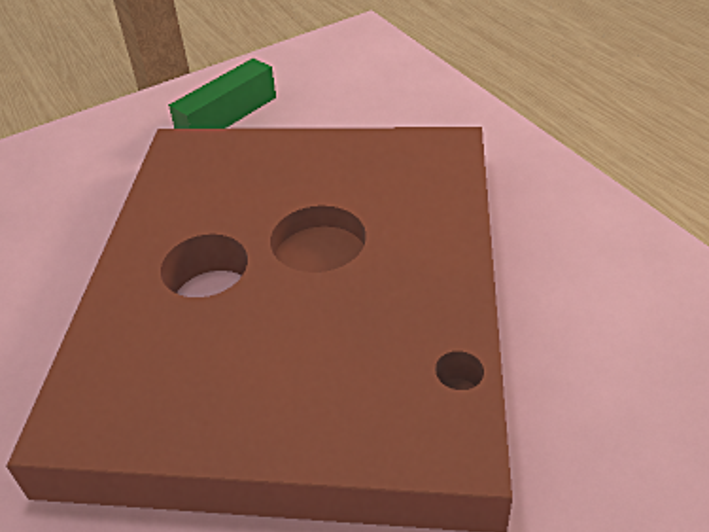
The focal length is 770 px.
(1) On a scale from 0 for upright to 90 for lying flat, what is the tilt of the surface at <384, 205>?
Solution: About 90 deg
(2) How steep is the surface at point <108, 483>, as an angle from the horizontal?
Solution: About 90 deg
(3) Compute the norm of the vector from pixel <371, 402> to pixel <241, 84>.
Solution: About 0.237 meters
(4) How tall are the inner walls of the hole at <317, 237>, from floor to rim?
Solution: About 0.014 meters
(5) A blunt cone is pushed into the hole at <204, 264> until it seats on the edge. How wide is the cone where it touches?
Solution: About 0.039 meters
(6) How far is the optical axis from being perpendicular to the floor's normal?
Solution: About 46 deg
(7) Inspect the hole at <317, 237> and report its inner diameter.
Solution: About 0.044 meters
